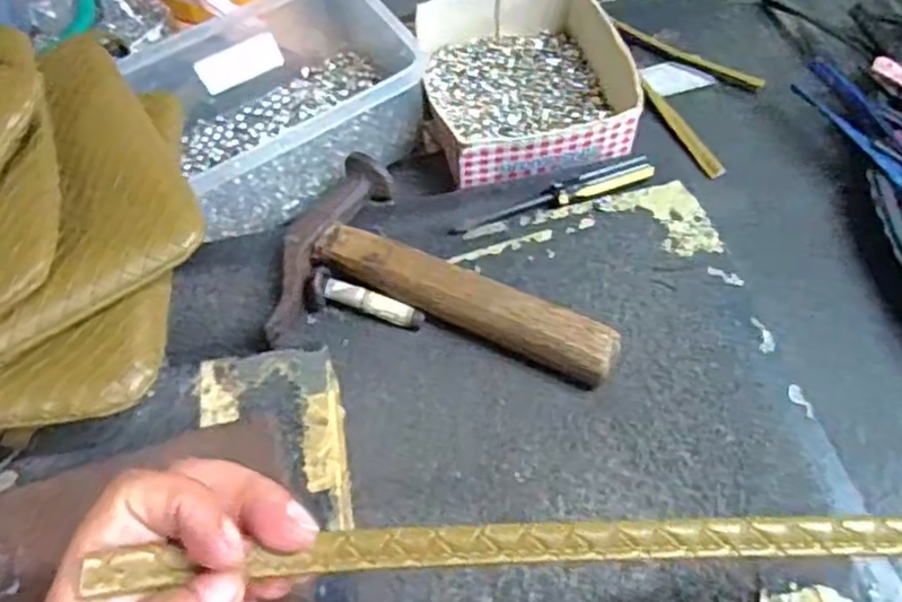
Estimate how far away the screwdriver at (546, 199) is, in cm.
47.1
